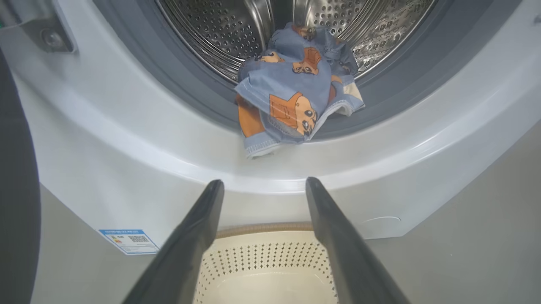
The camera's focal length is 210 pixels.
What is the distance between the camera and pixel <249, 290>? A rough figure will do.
376 mm
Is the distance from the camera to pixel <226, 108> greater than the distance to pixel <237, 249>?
no
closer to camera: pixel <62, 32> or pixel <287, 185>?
pixel <62, 32>
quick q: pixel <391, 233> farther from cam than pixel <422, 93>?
yes
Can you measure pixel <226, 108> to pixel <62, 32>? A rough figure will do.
131 mm
